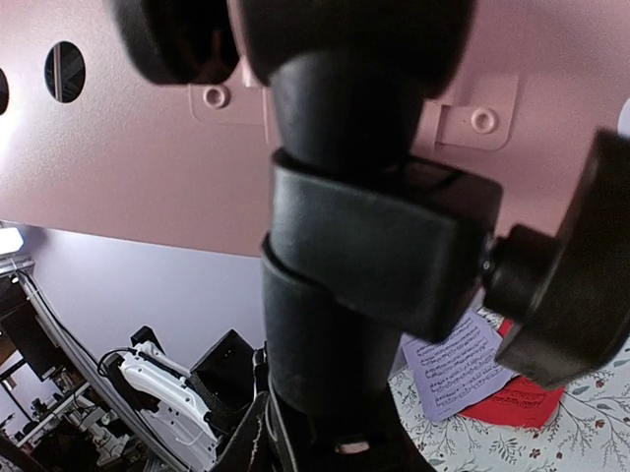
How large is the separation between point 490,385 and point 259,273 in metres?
0.526

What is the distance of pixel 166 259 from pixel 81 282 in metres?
0.241

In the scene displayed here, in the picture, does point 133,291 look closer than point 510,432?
No

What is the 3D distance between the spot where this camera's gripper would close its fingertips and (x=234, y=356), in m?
0.182

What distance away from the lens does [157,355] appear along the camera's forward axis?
0.399 m

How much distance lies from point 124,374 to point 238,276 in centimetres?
36.0

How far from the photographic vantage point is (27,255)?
24.67 inches

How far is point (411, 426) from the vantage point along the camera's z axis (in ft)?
1.805

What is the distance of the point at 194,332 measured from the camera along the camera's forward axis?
2.355ft

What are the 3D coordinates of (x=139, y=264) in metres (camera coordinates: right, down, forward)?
(-0.398, 0.067, 0.682)

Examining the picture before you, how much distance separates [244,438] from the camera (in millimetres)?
67

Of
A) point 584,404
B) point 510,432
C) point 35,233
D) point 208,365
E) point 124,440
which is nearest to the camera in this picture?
point 208,365

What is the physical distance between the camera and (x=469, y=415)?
49.0 centimetres

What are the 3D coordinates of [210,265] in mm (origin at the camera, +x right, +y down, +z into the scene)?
(-232, 67, 707)

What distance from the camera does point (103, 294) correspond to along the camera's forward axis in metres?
0.673

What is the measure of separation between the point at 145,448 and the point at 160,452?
20.98 inches

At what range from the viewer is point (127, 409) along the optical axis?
2.229ft

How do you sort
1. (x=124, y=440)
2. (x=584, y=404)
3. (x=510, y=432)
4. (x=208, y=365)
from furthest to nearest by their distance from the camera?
(x=124, y=440), (x=510, y=432), (x=584, y=404), (x=208, y=365)

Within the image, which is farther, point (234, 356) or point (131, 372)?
point (131, 372)

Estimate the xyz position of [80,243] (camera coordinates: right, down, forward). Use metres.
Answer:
(-0.552, 0.021, 0.652)

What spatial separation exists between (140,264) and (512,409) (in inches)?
31.14

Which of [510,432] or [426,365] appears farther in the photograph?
[426,365]

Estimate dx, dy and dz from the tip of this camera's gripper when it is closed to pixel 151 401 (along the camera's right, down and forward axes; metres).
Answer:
(-0.255, 0.205, 0.336)

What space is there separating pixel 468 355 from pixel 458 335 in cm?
7.8

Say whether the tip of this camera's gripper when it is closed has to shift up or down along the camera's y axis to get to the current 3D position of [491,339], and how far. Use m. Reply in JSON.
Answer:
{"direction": "down", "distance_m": 0.169}

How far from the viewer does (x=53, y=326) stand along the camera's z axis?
0.637 m

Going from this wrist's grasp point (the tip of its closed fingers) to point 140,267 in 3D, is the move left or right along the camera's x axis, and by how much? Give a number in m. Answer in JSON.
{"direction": "left", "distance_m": 0.397}
